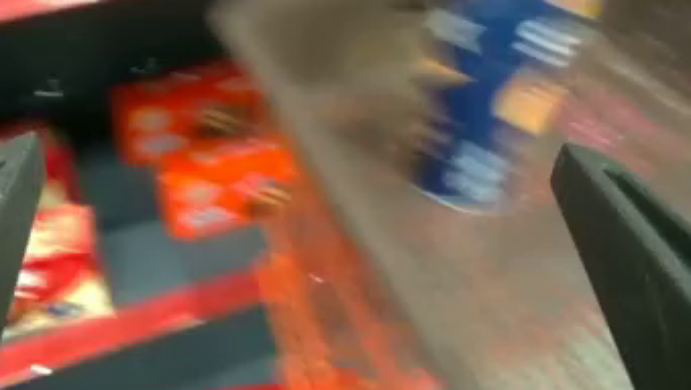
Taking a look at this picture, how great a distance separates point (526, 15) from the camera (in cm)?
34.3

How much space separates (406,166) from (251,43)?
13.3 centimetres

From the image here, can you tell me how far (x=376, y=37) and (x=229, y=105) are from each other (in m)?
0.247

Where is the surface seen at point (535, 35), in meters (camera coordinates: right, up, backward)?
(0.094, 0.081, -0.351)

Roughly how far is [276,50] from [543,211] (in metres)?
0.203

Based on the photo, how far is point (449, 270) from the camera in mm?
410

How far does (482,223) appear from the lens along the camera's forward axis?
1.437ft

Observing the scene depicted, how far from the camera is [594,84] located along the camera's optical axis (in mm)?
542

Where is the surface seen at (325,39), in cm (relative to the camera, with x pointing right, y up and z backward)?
(-1.6, 10.9, -46.7)

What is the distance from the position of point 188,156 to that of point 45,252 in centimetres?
18.5

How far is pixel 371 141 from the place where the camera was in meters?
0.464

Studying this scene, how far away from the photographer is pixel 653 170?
0.490 meters

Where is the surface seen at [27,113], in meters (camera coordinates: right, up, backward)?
(-0.347, 0.089, -0.681)

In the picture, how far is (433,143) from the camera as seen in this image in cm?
42.4

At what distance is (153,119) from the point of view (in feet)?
2.195

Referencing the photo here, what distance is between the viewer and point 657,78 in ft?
1.810
